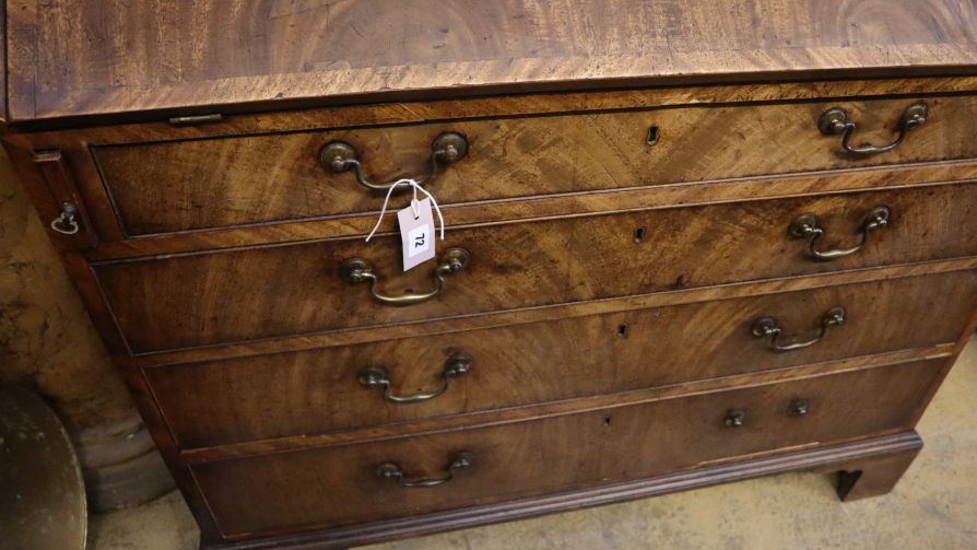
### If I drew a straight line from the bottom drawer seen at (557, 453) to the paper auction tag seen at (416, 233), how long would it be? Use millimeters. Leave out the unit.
405

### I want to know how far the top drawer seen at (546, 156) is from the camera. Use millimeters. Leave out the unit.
943

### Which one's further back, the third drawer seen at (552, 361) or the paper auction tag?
third drawer

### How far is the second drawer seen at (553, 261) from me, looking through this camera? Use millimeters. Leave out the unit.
1024

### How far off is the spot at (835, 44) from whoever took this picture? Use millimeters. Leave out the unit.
938

